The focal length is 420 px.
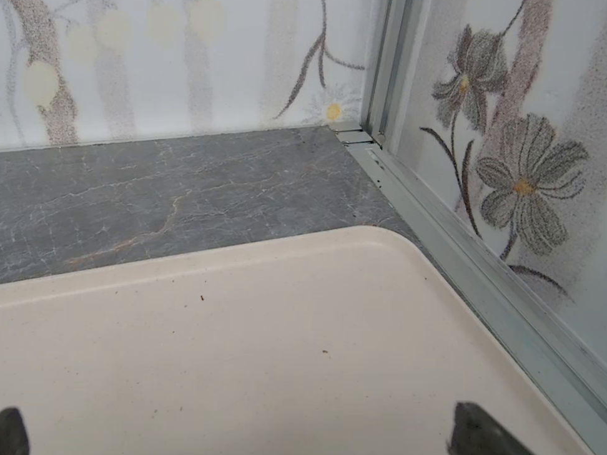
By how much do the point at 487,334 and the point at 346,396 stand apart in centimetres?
9.1

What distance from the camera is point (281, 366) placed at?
247 mm

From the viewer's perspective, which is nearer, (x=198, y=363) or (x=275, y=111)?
(x=198, y=363)

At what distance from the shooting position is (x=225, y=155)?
1.395 feet

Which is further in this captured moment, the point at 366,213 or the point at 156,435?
the point at 366,213

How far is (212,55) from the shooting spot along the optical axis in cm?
46.0

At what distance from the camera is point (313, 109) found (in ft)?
1.764

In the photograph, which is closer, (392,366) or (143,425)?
(143,425)

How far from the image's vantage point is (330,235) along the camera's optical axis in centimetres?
32.6

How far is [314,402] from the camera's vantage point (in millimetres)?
235

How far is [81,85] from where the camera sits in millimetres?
426

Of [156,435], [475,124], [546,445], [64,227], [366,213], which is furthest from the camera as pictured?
[475,124]

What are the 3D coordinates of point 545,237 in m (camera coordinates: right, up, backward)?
(0.188, -0.005, -0.374)

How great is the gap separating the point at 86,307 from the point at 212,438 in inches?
4.51

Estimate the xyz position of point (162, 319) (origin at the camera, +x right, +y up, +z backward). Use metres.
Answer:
(-0.088, -0.053, -0.258)

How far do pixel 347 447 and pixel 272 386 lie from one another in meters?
0.046

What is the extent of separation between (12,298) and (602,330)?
40.6cm

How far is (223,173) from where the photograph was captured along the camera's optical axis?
1.312 feet

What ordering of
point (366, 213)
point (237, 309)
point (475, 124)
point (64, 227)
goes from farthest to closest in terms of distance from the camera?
point (475, 124), point (366, 213), point (64, 227), point (237, 309)

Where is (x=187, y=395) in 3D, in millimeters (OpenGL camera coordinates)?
(-63, -83, -225)

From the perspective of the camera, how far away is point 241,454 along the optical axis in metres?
0.208

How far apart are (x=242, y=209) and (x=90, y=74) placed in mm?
240

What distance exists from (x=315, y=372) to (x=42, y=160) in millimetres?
327
